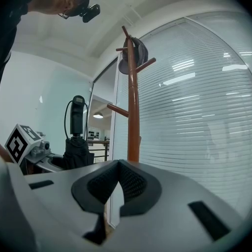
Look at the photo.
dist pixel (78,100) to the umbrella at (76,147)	114 mm
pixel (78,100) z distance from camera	158 mm
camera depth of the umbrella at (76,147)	132 mm
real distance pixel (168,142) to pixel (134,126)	289 mm
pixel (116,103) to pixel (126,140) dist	380 mm
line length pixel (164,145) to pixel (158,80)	425 mm
